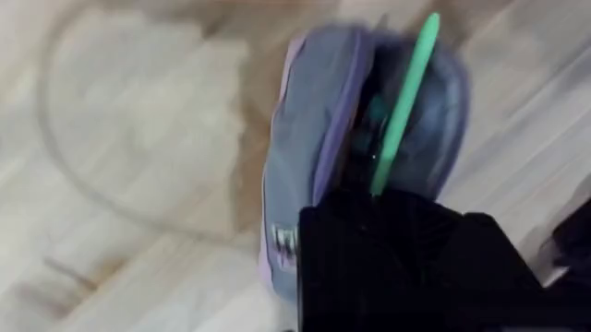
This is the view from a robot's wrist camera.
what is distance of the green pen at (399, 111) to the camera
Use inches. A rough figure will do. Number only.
8
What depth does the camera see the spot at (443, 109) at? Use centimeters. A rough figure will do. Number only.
20
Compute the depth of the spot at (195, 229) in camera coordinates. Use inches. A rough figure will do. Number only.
11
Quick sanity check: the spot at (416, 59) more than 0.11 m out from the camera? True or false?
true
